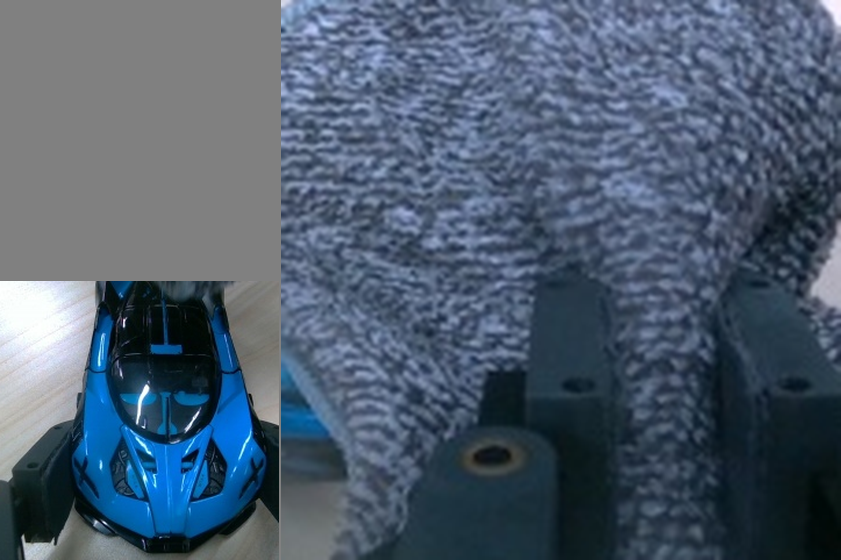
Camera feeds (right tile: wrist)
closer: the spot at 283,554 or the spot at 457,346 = spot at 457,346
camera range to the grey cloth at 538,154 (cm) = 11
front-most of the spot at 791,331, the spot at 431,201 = spot at 791,331
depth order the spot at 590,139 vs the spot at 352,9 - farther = spot at 352,9
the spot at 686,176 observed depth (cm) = 10
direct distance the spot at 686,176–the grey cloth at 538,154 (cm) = 2
